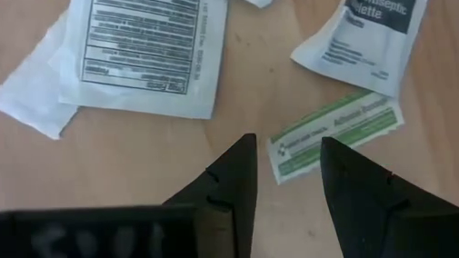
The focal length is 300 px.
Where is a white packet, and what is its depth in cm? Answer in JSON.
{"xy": [141, 53], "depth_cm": 10.1}
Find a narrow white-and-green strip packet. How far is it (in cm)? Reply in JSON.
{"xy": [364, 116], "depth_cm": 12.2}
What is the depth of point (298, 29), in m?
0.112
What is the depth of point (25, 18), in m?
0.093
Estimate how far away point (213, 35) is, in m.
0.105
